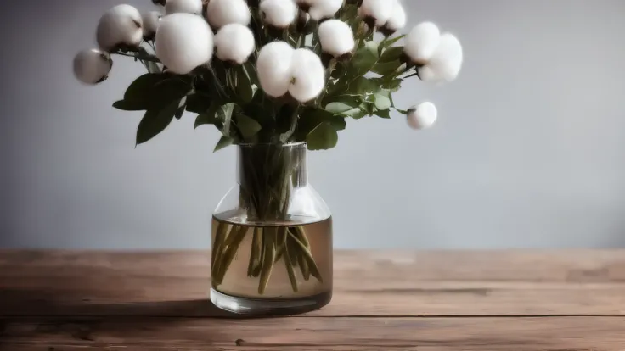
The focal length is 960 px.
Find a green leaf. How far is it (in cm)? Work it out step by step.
Location: (157, 90)
Endpoints: (124, 95), (190, 85)
Size in pixels = sqrt((190 - 124)**2 + (95 - 85)**2) = 67 px
Real size ~ 7.8 cm
Distance = focal length * real size / size in pixels = 960 * 7.8 / 67 = 111.8 cm
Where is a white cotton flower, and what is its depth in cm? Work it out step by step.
Location: (183, 42)
Endpoints: (182, 13), (185, 74)
Size in pixels = sqrt((185 - 182)**2 + (74 - 13)**2) = 61 px
Real size ~ 6.5 cm
Distance = focal length * real size / size in pixels = 960 * 6.5 / 61 = 102.3 cm
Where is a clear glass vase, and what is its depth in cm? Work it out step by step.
Location: (272, 236)
Endpoints: (270, 314), (273, 144)
Size in pixels = sqrt((273 - 270)**2 + (314 - 144)**2) = 170 px
Real size ~ 21.2 cm
Distance = focal length * real size / size in pixels = 960 * 21.2 / 170 = 119.7 cm
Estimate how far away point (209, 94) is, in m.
1.141
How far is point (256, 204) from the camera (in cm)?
118.9
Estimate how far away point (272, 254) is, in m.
1.179
